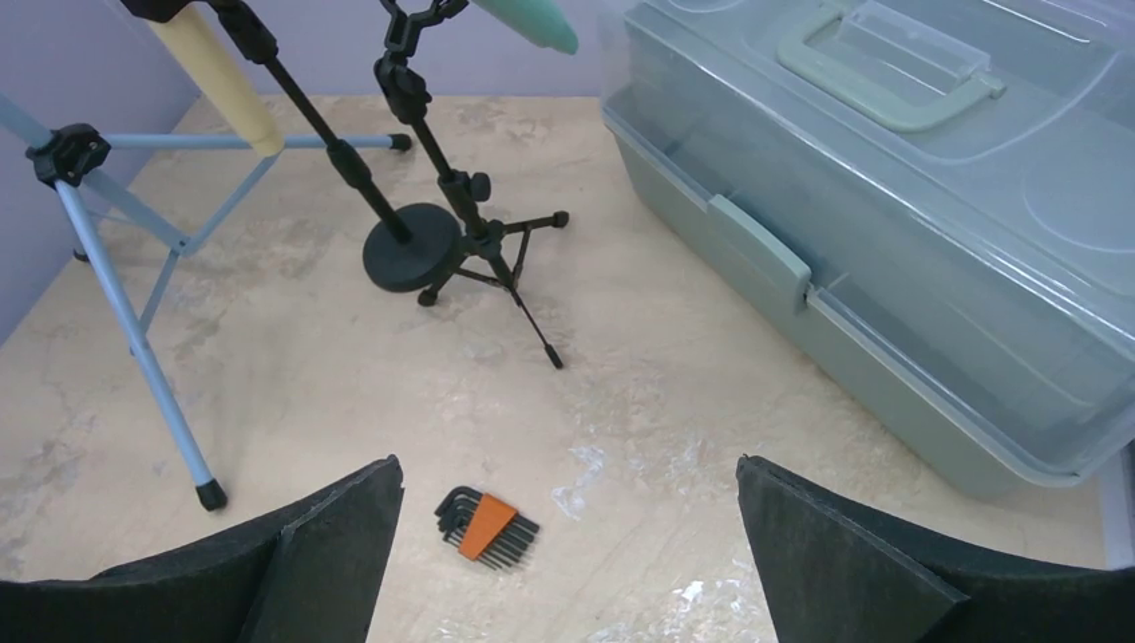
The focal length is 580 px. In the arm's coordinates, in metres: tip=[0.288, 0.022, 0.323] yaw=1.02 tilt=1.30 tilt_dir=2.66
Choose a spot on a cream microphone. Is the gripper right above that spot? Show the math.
Cream microphone: pixel (190, 40)
Spot straight below the gripper: (678, 610)
Offset right in the picture ≈ -0.277 m
Offset up in the picture ≈ 0.337 m
Picture right, in the arm's axes = (cos(yaw), sin(yaw)) = (cos(1.02), sin(1.02)) = (0.523, 0.852)
Picture up, in the arm's axes = (-sin(yaw), cos(yaw)) = (-0.852, 0.523)
Move = offset right × picture right + offset up × picture up = -0.277 × (0.523, 0.852) + 0.337 × (-0.852, 0.523) = (-0.432, -0.060) m
Target = tip + move = (0.288, 0.022) + (-0.432, -0.060) = (-0.144, -0.038) m
Distance to move = √((-0.432)² + (-0.060)²) = 0.436 m
Lined up (within 0.02 m)? 0.436 ≥ 0.02, so no
